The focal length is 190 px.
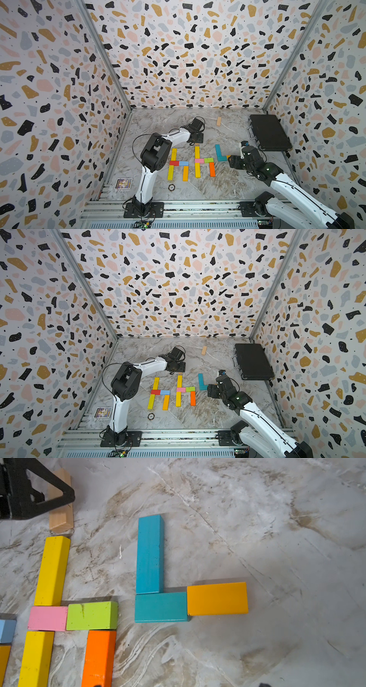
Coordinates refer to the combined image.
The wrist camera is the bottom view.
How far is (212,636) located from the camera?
0.193 m

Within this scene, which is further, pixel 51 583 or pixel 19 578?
pixel 19 578

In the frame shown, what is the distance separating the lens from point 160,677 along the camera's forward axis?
19.4 cm

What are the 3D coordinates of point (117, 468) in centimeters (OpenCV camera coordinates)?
(-9.5, -13.8, 28.2)

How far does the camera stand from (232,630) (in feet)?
0.624

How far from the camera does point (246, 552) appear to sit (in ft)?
0.681

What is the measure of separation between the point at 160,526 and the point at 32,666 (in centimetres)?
22.0

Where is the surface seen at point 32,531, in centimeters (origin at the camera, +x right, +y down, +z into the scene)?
(-23.3, -5.8, 29.4)

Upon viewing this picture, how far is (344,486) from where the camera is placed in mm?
200

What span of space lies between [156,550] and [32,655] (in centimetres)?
19.4

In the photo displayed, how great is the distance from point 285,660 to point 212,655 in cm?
6.8

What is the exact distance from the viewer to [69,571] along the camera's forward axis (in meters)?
0.258

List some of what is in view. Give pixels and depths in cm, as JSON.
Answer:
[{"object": "short teal block", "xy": [160, 607], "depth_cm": 20.0}, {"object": "short orange-yellow block", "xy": [217, 599], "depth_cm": 18.8}, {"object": "long teal block", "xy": [150, 553], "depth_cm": 22.0}]

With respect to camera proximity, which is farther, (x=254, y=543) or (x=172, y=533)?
(x=172, y=533)

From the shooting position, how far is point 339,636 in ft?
0.548

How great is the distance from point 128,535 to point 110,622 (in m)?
0.107

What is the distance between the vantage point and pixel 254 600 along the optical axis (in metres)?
0.193

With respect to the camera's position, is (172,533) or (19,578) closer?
(172,533)
